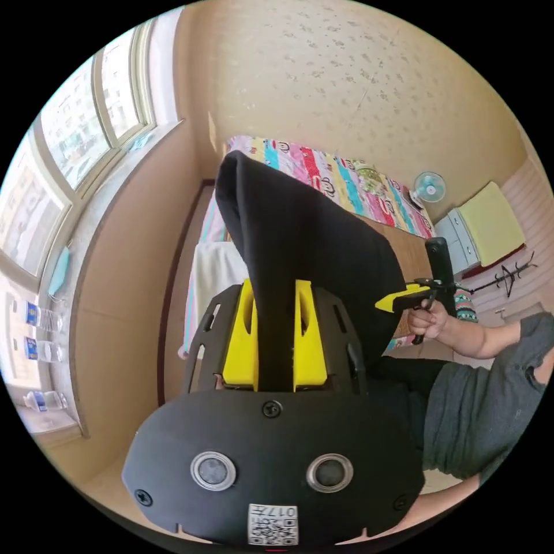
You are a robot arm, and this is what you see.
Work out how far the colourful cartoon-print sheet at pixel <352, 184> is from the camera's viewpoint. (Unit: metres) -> Somewhere near 1.176 m.
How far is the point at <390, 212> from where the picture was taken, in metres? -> About 1.182 m.
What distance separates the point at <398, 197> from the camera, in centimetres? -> Estimated at 134.3 cm.
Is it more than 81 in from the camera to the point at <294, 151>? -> No
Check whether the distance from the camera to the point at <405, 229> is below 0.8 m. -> No
